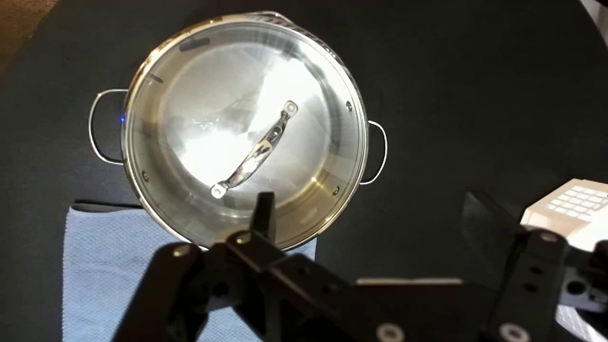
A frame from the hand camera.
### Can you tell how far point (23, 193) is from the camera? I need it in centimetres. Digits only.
43.1

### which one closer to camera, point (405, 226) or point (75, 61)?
point (75, 61)

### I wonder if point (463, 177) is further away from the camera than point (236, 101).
Yes.

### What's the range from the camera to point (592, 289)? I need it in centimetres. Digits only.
11.1

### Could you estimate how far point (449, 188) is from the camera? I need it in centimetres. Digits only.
56.0

